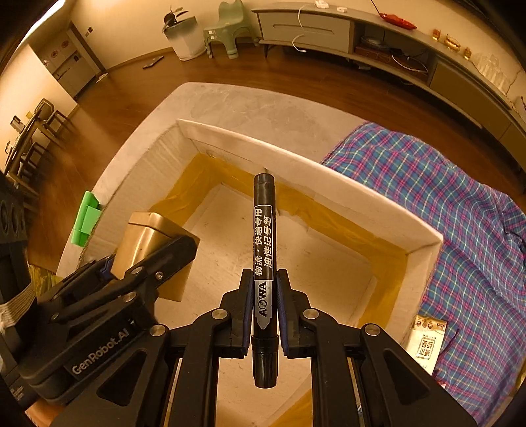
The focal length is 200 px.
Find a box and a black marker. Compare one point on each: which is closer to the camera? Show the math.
Box: pixel (353, 239), depth ~ 15.6 cm
Black marker: pixel (265, 338), depth ~ 9.5 cm
Depths: 9.5 < 15.6
Closer: black marker
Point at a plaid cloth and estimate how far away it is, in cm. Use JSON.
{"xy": [419, 169], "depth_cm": 19.9}
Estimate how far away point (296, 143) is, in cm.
26.8
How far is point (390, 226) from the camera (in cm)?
10.4
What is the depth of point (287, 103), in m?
0.300
